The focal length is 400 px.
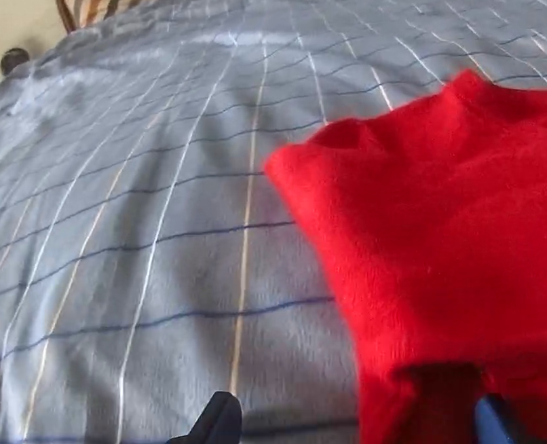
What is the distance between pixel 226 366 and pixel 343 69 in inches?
11.24

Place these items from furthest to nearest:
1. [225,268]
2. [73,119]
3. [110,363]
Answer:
[73,119], [225,268], [110,363]

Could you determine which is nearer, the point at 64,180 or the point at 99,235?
the point at 99,235

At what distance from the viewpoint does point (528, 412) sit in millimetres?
86

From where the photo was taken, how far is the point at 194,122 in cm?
30.9

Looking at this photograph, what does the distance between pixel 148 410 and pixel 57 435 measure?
0.136ft

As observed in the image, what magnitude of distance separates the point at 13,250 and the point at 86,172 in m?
0.08

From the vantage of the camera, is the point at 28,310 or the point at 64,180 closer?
the point at 28,310

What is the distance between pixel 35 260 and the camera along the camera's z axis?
227 mm

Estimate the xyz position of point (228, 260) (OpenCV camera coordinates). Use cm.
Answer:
(-2.0, 1.6, 17.8)

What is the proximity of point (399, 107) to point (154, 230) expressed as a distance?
0.17 meters

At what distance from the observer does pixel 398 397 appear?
0.10m

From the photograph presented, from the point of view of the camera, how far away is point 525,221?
0.436ft

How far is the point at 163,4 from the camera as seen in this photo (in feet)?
3.33

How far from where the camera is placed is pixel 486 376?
9.7cm

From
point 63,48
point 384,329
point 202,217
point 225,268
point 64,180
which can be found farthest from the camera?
point 63,48

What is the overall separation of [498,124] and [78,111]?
504 mm

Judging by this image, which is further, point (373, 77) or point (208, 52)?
point (208, 52)

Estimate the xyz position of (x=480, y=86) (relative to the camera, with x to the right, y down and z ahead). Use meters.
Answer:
(0.128, -0.094, 0.230)

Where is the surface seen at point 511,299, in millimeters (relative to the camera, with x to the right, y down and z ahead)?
(70, 21, 103)

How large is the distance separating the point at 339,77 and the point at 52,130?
1.187 feet

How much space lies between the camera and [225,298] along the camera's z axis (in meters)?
0.16

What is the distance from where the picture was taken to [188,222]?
20.4 centimetres
